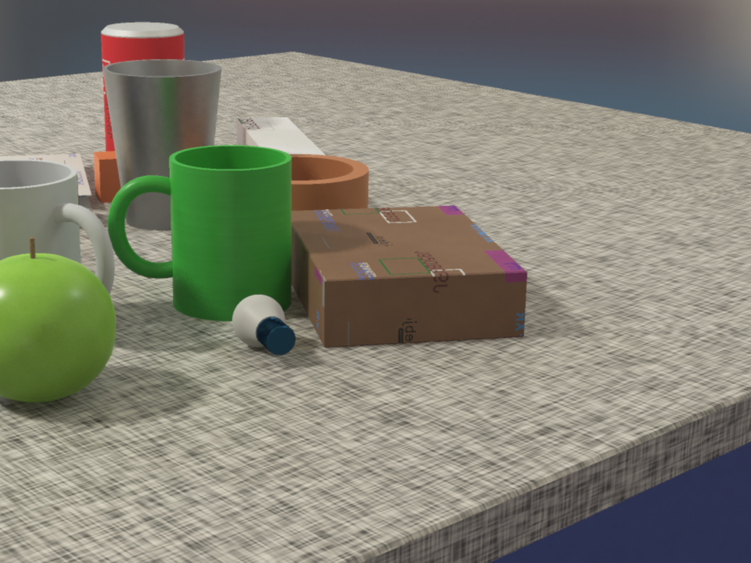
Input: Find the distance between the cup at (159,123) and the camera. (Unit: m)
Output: 0.972 meters
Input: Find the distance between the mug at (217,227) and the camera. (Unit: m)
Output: 0.798 meters
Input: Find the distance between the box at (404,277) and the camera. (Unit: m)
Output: 0.771 meters
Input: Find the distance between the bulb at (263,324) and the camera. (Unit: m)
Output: 0.749 meters
